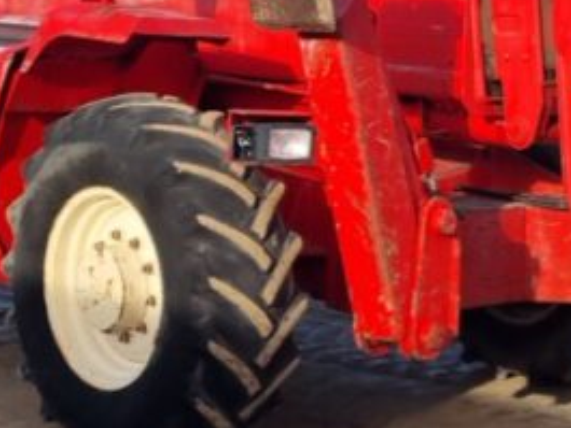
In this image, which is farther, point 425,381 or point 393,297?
point 425,381

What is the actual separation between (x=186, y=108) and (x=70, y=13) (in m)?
0.61

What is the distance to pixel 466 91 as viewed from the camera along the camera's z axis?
5397 mm

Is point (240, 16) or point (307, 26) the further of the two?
point (240, 16)

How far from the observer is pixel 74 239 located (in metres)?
5.53

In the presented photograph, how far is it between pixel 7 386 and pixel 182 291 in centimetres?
186

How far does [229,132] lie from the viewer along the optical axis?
16.7 ft

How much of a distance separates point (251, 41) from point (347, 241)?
1136mm

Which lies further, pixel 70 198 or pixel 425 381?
pixel 425 381

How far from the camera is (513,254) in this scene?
5.16 metres

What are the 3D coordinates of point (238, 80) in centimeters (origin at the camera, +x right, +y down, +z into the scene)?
(-17, -49, 605)

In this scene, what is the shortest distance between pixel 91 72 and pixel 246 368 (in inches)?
61.3

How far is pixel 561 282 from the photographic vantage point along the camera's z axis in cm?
514

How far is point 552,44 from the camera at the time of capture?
5.14 metres

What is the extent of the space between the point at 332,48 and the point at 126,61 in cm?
127

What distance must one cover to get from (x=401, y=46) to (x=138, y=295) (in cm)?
123

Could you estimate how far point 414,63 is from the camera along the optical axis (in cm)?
554

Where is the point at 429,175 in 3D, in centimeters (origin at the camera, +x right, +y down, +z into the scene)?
(50, -13, 566)

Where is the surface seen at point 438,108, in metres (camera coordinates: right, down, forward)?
(0.53, -0.36, 5.60)

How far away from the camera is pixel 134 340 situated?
213 inches

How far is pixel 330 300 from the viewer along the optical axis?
5499 millimetres
